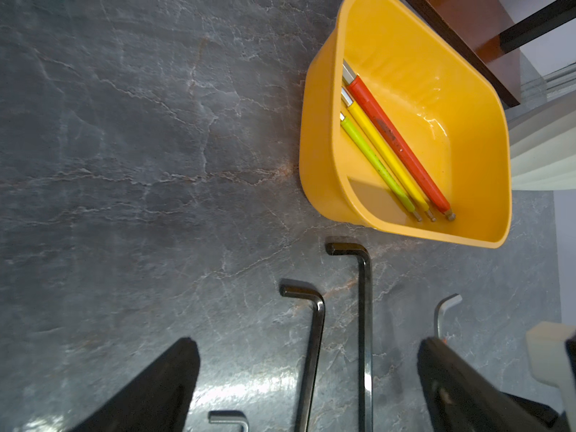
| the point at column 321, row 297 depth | 19.2 cm |
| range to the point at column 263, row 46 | 19.3 cm |
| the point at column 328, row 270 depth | 20.7 cm |
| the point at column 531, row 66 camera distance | 50.2 cm |
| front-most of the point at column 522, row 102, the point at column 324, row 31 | the point at column 324, row 31 |
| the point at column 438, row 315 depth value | 27.5 cm |
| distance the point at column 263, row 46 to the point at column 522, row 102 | 56.9 cm |
